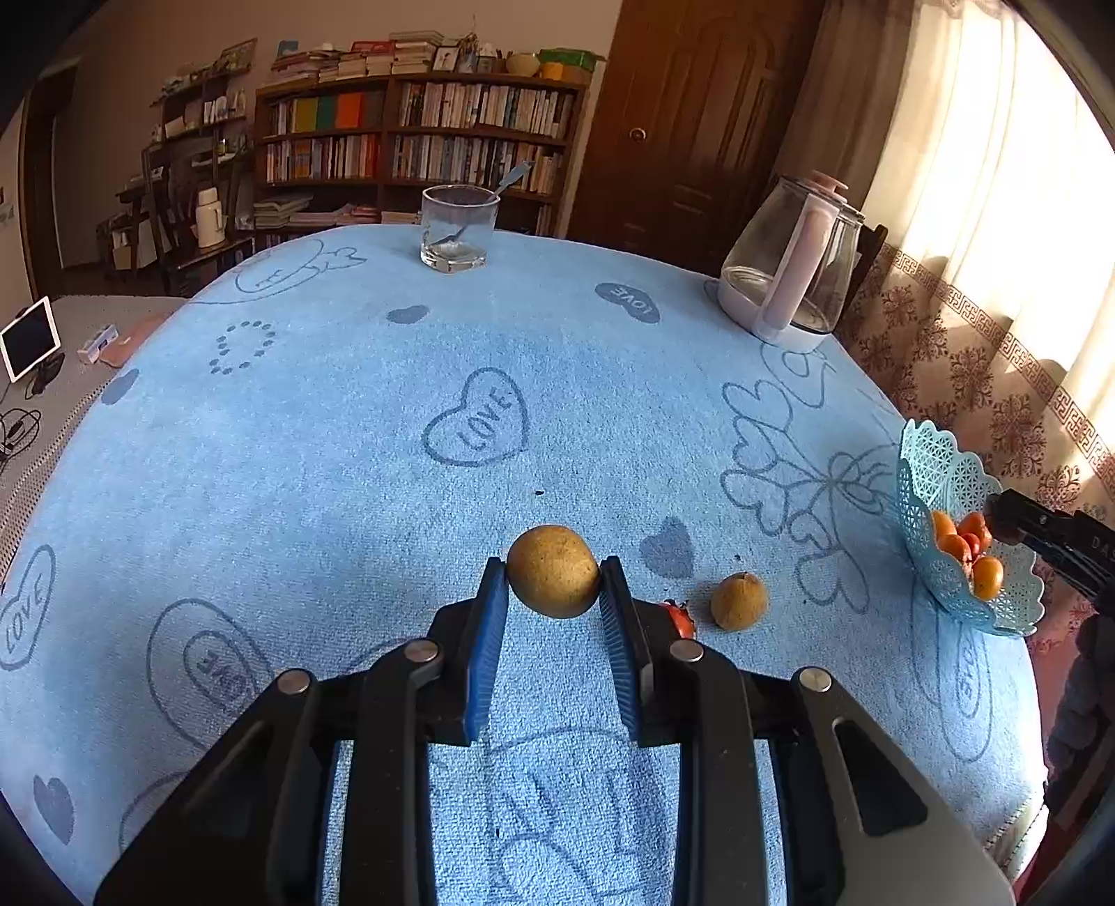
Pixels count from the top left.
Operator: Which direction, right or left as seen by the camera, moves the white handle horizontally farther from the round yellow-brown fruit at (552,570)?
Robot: Right
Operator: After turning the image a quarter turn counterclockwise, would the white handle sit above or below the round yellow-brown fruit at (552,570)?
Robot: Above
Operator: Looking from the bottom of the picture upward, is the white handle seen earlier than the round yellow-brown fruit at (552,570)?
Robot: No
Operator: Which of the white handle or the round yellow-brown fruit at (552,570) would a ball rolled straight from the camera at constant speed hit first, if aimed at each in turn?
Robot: The round yellow-brown fruit
